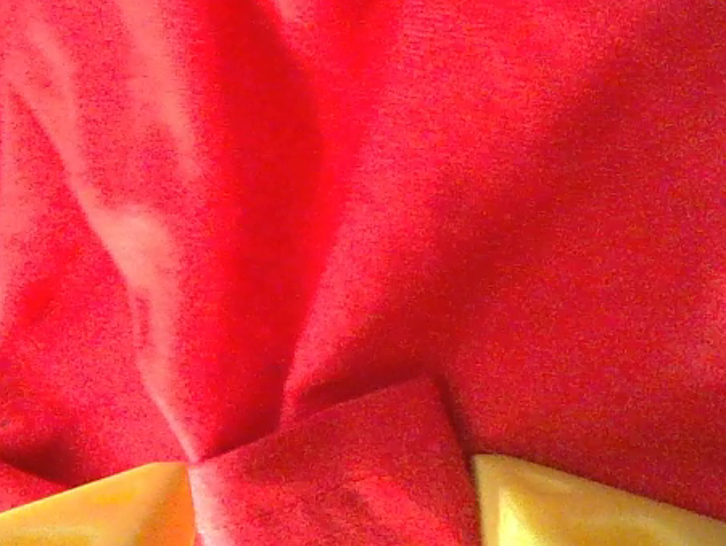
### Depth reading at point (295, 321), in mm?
It's roughly 109 millimetres from the lens.

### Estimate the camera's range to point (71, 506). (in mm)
Maybe 74 millimetres.

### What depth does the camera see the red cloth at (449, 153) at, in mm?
I'd estimate 82 millimetres.

